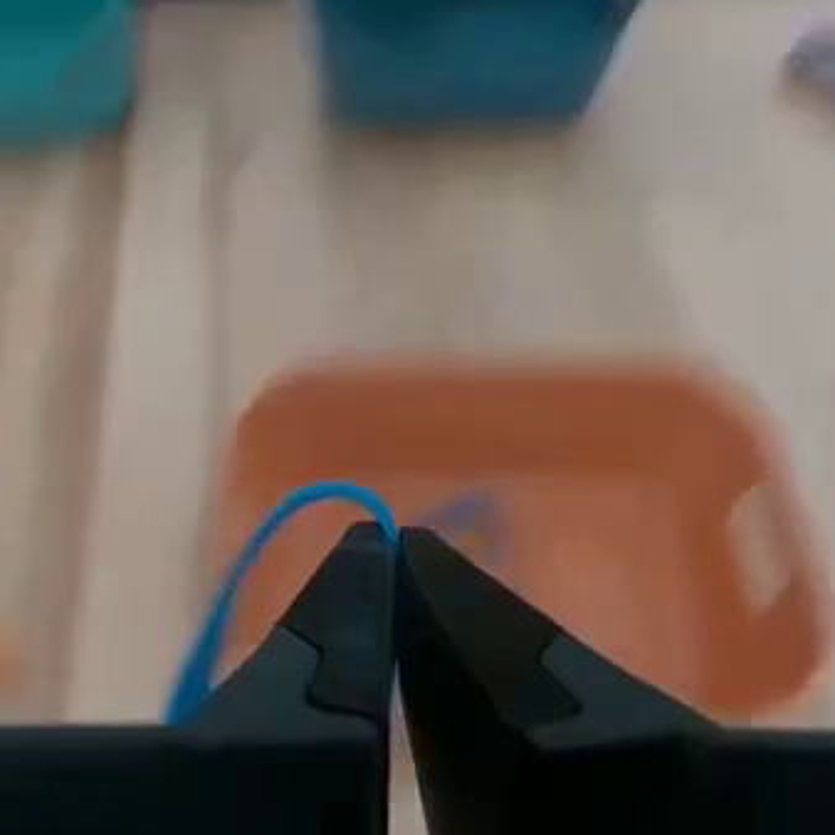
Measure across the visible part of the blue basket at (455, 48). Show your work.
True size ~ 13.4 cm
Edges: (319, 49), (613, 49)
Apparent size = 613 - 319 = 294 px
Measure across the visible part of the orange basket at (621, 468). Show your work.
True size ~ 16.0 cm
Edges: (252, 404), (823, 580)
Apparent size = sqrt((823 - 252)**2 + (580 - 404)**2) = 598 px
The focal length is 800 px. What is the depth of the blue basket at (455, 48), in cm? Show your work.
Depth = focal length * true size / apparent size = 800 * 13.4 / 294 = 36.5 cm
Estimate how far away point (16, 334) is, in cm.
33.1
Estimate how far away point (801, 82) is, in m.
0.410
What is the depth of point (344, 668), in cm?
6.6
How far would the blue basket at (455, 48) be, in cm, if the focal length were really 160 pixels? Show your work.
Depth = focal length * true size / apparent size = 160 * 13.4 / 294 = 7.3 cm
